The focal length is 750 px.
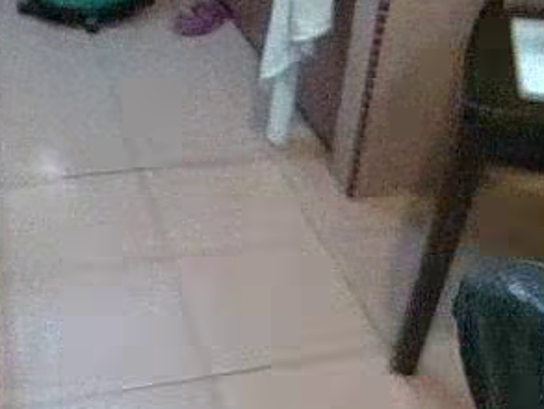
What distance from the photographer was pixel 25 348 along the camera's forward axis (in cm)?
105.5

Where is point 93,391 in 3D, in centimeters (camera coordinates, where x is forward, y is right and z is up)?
(100.0, -24.5, -25.7)

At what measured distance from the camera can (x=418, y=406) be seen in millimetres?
1024

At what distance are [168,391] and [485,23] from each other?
2.111 ft

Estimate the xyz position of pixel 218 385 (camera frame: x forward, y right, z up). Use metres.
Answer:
(1.023, -0.074, -0.251)

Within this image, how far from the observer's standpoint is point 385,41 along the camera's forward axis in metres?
1.269

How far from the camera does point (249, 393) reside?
101.8cm

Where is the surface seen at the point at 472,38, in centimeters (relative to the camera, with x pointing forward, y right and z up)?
(100.9, 25.0, 20.7)

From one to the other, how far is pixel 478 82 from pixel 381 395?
0.426 m

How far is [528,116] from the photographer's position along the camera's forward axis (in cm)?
85.6

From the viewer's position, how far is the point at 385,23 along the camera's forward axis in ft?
4.101

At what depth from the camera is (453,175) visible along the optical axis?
91.1 cm

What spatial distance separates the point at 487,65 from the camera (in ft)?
3.073

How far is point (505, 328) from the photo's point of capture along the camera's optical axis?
0.091 meters

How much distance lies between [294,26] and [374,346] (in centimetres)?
61.5
